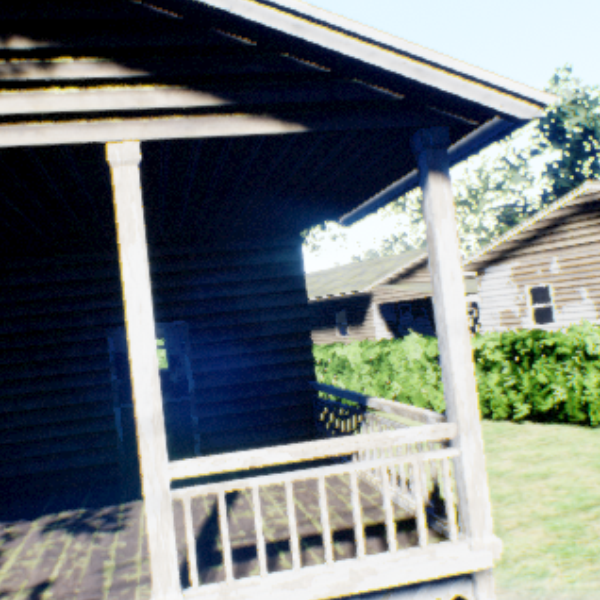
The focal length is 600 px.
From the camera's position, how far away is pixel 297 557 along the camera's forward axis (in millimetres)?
4627

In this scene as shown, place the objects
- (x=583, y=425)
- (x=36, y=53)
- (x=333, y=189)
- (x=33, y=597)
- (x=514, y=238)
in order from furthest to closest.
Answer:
(x=514, y=238) > (x=583, y=425) > (x=333, y=189) > (x=33, y=597) > (x=36, y=53)

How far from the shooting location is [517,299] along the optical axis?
2383 centimetres

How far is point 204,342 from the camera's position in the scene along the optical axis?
9429mm

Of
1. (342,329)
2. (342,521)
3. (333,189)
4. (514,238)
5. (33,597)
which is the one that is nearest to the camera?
(33,597)

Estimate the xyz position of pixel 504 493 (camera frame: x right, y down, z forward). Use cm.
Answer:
(321, 307, 982)

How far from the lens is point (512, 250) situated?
23892mm

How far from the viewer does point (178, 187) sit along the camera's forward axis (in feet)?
19.6

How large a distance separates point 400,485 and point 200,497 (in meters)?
2.57

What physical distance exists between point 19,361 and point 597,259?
63.3 ft

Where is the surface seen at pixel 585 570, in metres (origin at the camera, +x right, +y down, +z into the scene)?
(3.10, 2.96, 6.82)

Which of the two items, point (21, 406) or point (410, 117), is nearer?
point (410, 117)

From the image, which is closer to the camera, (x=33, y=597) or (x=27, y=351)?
(x=33, y=597)

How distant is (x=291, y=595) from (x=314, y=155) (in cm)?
360

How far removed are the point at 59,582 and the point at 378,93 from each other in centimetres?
496

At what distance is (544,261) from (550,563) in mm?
17536

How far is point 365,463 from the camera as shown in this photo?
479 cm

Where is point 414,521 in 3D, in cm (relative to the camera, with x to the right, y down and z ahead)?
(108, 214, 591)

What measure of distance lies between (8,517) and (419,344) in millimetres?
12562

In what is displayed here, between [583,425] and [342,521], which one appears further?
[583,425]

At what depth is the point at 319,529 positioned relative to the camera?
592 cm

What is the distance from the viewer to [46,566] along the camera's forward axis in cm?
551

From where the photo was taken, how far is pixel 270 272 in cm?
976
